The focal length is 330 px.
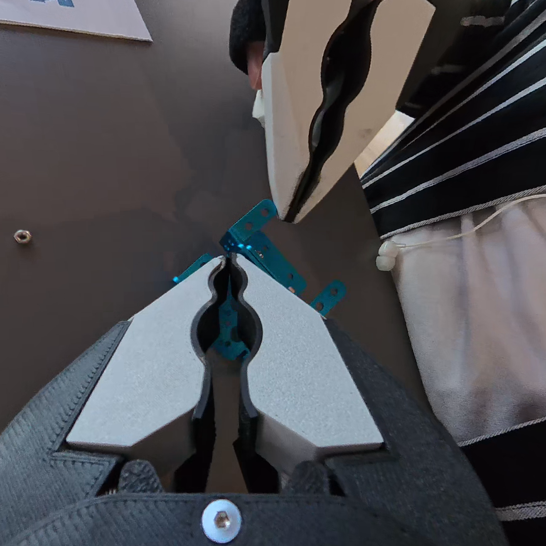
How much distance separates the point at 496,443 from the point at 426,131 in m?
0.21

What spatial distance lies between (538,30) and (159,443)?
316 mm

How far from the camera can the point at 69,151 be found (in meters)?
0.15

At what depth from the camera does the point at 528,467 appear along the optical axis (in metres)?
0.17

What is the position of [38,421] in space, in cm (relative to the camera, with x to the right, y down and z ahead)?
(-4.9, 3.1, 6.2)

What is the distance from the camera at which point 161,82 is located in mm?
199

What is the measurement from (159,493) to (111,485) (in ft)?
0.04

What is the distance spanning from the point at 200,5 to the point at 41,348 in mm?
257

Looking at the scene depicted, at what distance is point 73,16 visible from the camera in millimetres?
179

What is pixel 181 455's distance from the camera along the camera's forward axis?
0.225 feet

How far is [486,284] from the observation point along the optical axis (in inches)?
8.11

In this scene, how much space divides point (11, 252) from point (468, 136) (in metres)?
0.27

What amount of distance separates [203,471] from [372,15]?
0.20 meters

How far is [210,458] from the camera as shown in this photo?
0.452 ft

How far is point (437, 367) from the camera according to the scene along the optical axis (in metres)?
0.22

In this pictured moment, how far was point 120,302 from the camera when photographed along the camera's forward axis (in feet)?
0.46

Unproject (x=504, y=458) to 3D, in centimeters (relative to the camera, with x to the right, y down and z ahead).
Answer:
(10.9, 9.1, 17.5)

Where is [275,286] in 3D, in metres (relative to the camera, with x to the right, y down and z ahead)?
(-0.001, 0.005, 0.112)
